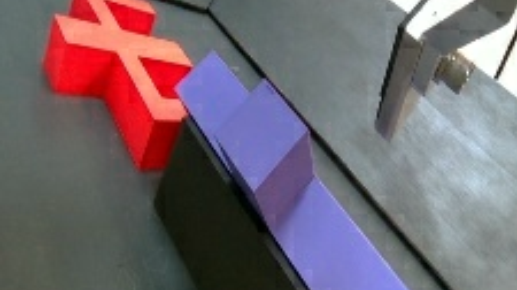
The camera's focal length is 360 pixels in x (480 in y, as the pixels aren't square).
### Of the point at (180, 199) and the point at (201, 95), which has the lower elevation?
the point at (180, 199)

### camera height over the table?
14.4 centimeters

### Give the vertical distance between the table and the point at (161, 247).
0.0 centimeters

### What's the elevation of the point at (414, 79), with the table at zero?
13.3 centimeters

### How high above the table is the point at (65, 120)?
0.0 centimeters

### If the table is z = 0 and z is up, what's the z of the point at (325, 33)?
7.4 centimeters

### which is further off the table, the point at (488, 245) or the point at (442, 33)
the point at (442, 33)

